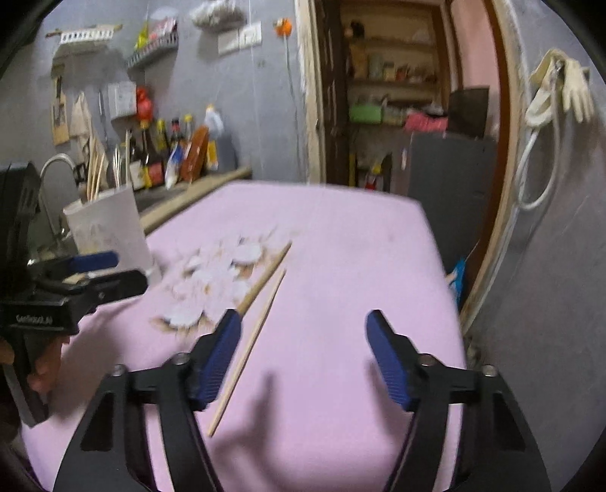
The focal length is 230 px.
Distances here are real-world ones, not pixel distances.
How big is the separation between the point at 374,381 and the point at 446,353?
67mm

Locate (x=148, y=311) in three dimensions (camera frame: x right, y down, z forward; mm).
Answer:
(-168, 65, 211)

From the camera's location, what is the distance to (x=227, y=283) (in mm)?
251

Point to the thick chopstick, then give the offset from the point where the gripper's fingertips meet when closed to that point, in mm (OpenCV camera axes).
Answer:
(267, 278), offset (-38, -8, 127)

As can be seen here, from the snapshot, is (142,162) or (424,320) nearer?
(424,320)

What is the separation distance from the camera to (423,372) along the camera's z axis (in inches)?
2.54

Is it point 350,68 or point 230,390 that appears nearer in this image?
point 230,390

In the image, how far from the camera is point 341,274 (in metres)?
0.253

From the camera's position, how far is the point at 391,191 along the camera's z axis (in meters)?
1.395

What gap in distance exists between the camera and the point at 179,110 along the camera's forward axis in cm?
72.7

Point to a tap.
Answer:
[58, 156]

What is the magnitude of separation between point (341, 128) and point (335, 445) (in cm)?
150.4

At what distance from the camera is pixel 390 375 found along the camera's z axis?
7.6cm

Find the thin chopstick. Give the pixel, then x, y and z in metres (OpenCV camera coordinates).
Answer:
[250,348], at (-0.041, 0.079, 0.178)

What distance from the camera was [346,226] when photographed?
348 millimetres

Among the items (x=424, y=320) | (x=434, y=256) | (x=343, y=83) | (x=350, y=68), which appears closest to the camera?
(x=424, y=320)

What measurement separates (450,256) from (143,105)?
65.43 inches

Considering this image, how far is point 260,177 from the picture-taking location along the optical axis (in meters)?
0.802

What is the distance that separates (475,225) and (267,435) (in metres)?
1.278

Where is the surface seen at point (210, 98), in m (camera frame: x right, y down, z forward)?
(-0.335, -0.571, 0.674)
